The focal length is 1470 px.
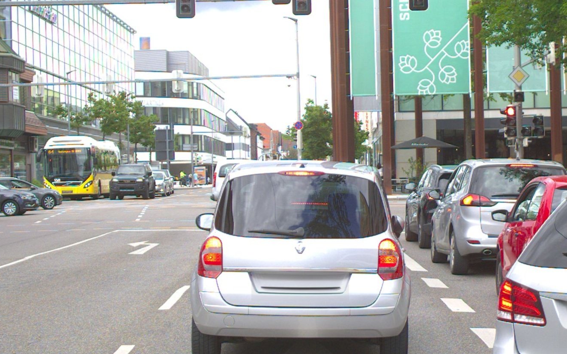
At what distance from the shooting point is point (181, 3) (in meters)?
38.8

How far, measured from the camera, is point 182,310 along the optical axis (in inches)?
607

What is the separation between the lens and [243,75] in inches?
2730

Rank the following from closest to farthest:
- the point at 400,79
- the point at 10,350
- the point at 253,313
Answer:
the point at 253,313
the point at 10,350
the point at 400,79

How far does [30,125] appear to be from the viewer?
78.2m

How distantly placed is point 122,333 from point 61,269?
325 inches

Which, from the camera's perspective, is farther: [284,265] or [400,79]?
[400,79]

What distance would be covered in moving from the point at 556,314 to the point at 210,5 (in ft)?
105

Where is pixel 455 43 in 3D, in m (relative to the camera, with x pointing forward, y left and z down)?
(68.63, -8.06, -6.24)

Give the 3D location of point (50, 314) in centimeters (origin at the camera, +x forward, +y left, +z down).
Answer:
(1486, 235, 138)

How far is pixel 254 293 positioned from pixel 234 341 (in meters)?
0.68

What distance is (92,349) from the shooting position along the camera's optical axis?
12.2 meters

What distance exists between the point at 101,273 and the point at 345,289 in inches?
404

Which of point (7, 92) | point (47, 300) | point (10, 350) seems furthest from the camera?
point (7, 92)

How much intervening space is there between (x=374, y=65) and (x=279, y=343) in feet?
190

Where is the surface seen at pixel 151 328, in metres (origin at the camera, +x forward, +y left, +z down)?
(13.54, 1.21, 1.38)

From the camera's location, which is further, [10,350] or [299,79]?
[299,79]

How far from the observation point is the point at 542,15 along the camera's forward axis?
30.4 m

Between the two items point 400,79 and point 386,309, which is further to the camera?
point 400,79

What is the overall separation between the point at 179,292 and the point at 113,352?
5521 mm

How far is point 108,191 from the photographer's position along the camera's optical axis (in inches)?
2986

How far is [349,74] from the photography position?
74.6 m

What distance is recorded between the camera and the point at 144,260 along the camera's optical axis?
23274 millimetres
